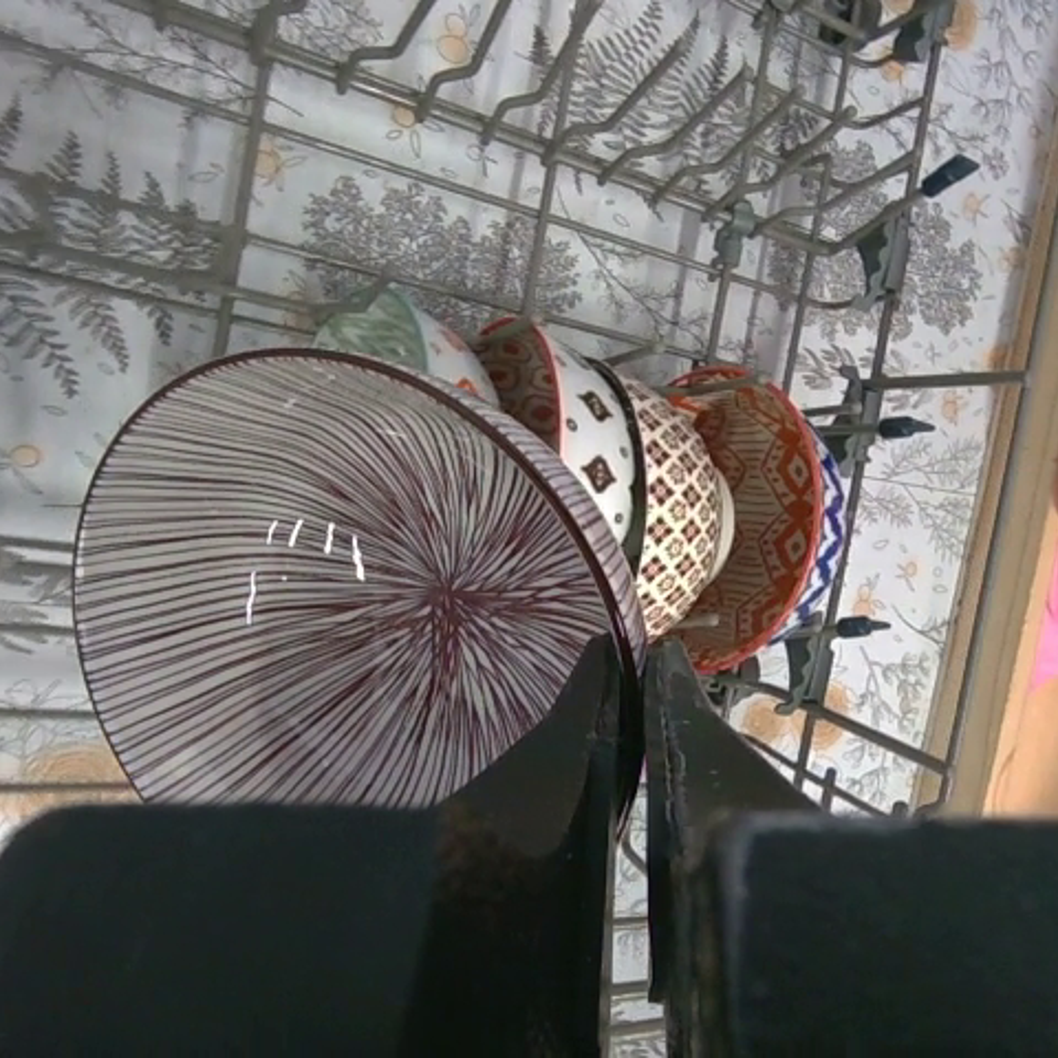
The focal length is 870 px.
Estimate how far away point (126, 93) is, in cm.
30.8
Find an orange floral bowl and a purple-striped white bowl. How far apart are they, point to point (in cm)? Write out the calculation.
Orange floral bowl: pixel (754, 430), depth ≈ 31.6 cm
Purple-striped white bowl: pixel (349, 578), depth ≈ 18.7 cm
Gap across the image ≈ 11.6 cm
Depth gap = 31.6 - 18.7 = 12.9 cm
Straight-line distance = √(gap across the image² + depth gap²) = √(11.6² + 12.9²) = 17.3 cm
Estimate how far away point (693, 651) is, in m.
0.316
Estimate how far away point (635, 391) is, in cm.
27.9
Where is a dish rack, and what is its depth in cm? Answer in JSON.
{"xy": [715, 159], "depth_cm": 42.1}
